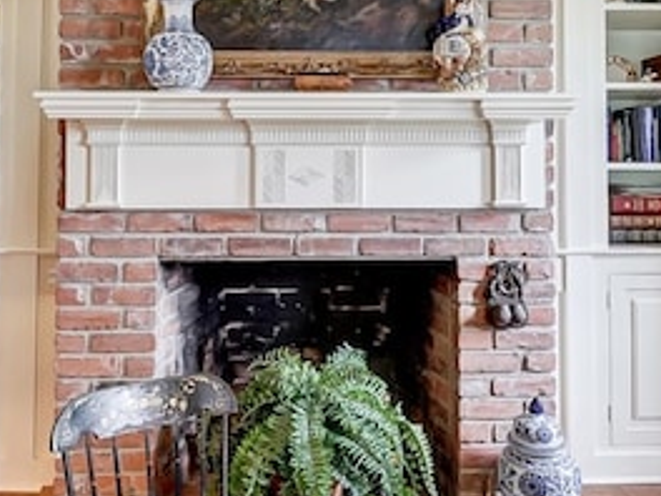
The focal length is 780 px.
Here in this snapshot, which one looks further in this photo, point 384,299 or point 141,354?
point 384,299

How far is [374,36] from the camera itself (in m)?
2.59

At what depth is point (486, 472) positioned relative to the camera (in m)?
2.65

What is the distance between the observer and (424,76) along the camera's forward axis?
2.60m

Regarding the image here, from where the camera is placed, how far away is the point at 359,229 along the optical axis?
2558 millimetres

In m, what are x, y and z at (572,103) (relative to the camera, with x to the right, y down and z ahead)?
(0.75, -0.46, 2.42)

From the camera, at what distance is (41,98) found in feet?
7.64

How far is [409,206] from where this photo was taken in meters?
2.54

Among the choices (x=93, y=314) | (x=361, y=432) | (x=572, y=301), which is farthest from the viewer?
(x=572, y=301)

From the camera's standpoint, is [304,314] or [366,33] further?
[304,314]

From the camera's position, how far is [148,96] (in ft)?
7.74

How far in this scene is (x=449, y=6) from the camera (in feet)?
8.40

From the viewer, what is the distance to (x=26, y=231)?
281 centimetres

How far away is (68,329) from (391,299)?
1.21 m

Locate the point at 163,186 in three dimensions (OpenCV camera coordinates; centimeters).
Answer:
(-54, -20, 250)

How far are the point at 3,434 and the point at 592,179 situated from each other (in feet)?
7.77

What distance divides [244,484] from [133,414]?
483 millimetres

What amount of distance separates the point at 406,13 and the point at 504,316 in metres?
1.05

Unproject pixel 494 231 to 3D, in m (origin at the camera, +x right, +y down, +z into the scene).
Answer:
(0.54, -0.06, 2.60)

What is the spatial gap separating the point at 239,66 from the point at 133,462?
4.37ft

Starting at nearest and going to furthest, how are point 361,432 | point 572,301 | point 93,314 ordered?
point 361,432 < point 93,314 < point 572,301

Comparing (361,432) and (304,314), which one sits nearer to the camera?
(361,432)

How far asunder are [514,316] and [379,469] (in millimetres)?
753
